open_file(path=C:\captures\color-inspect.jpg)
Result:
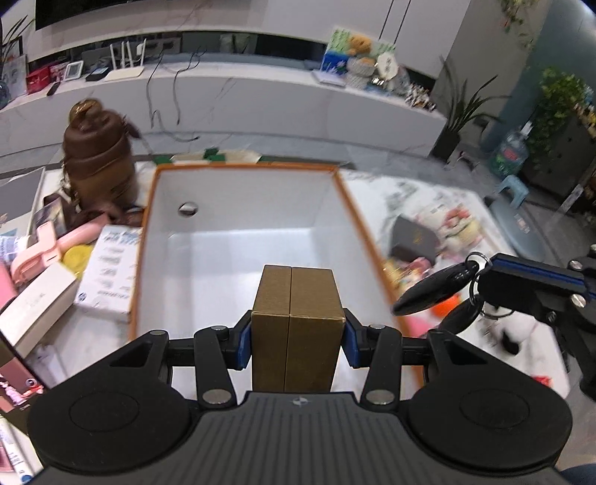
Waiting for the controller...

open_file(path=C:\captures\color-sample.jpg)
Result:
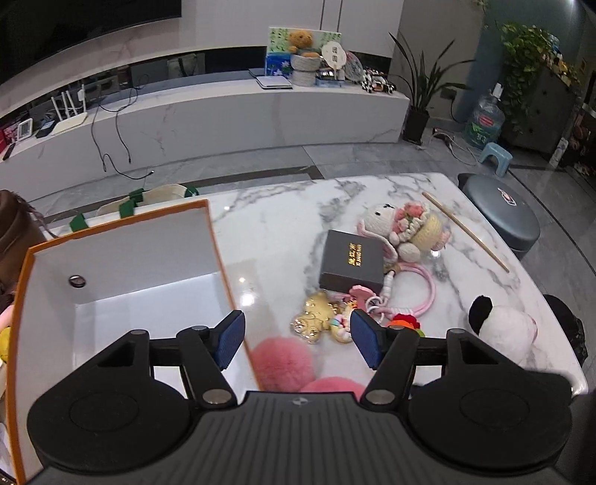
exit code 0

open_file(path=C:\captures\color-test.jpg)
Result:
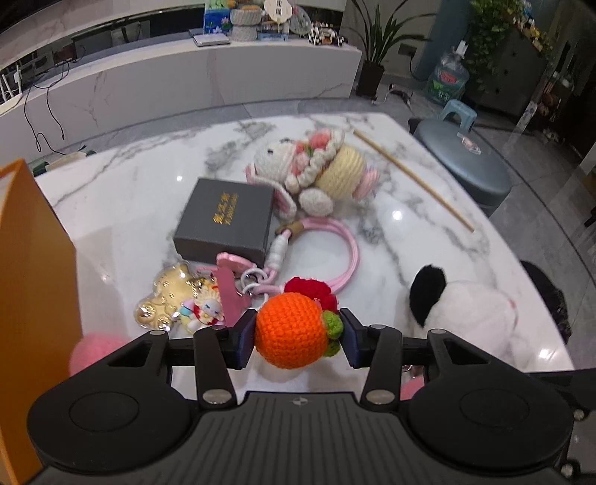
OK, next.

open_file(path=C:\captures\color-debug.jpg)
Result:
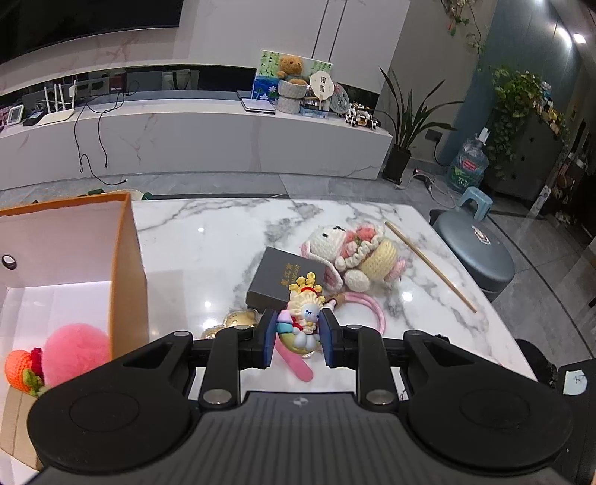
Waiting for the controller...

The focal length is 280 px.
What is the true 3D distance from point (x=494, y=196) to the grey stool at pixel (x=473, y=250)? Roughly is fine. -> 87 inches
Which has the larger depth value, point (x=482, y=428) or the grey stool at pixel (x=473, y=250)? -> The grey stool at pixel (x=473, y=250)
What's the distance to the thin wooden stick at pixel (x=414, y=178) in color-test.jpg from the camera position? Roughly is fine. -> 14 inches
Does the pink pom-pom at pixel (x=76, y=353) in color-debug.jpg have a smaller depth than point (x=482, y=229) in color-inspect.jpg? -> Yes
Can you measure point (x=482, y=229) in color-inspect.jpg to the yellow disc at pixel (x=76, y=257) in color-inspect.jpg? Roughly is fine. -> 30 inches
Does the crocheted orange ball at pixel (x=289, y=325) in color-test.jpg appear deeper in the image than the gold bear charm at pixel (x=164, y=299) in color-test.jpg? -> No
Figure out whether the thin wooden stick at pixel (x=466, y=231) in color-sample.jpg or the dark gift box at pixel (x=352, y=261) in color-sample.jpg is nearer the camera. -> The dark gift box
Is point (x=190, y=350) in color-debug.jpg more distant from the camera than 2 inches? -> Yes
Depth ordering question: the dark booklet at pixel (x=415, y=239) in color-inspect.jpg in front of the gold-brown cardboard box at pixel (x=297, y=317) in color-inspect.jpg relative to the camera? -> No
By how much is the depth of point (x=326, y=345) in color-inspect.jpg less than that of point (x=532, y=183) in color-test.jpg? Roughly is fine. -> 52 inches
